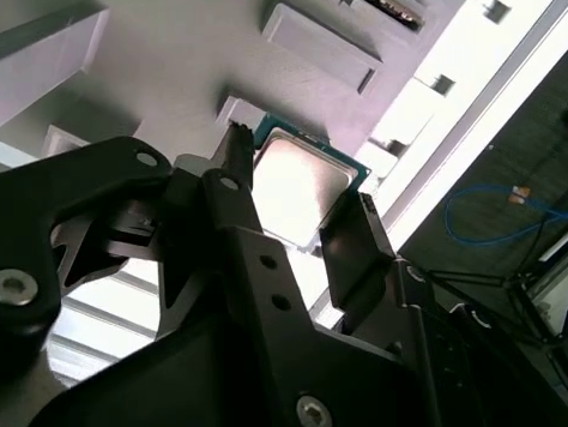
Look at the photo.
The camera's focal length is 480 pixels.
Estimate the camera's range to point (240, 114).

Around 23.3 centimeters.

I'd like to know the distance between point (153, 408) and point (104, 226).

I get 5.2 centimeters.

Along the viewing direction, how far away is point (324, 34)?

Around 21.4 centimeters.

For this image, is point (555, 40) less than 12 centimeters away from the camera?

no

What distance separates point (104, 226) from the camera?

10.2 centimeters from the camera.

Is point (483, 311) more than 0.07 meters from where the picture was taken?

yes

